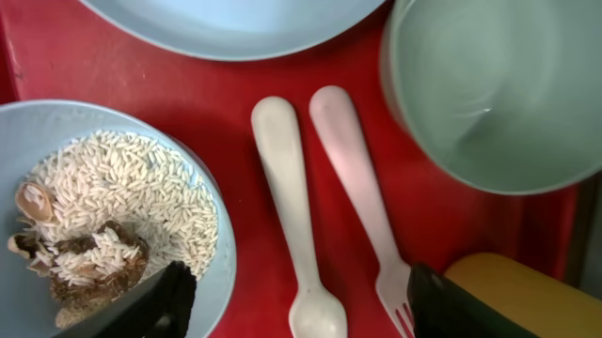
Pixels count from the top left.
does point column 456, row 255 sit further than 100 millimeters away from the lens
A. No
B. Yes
B.
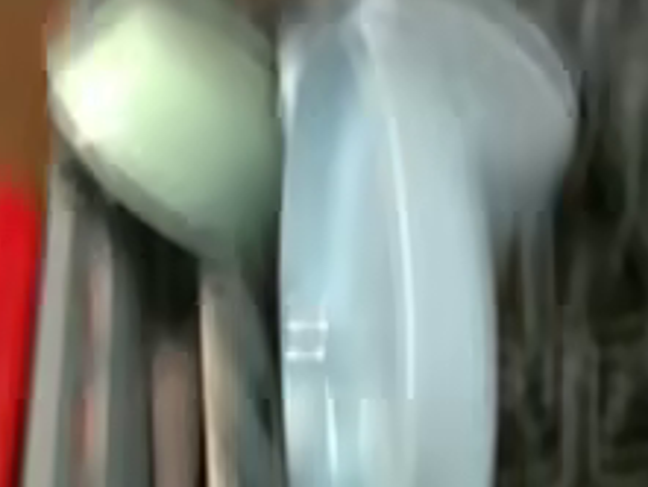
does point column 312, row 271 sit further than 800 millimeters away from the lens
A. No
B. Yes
A.
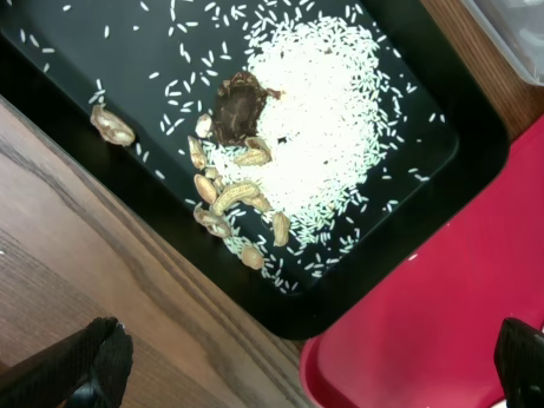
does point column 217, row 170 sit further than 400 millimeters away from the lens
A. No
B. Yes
A.
